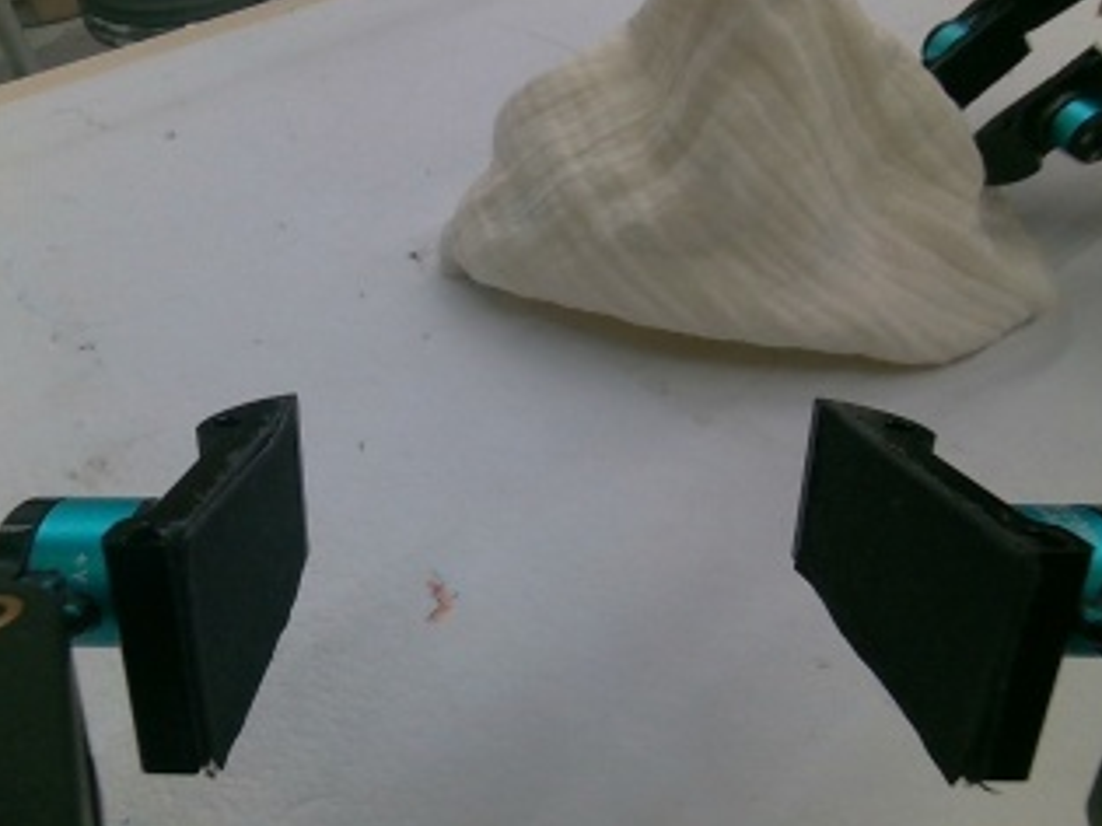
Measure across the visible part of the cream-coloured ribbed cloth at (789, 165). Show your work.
Actual span ≈ 15.5 cm
Opposite edges: (500, 128), (985, 191)
Apparent span = √((985 - 500)² + (191 - 128)²) = 489 px
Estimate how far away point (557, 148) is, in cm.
23.6
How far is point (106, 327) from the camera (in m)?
0.256
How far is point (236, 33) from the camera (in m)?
0.426
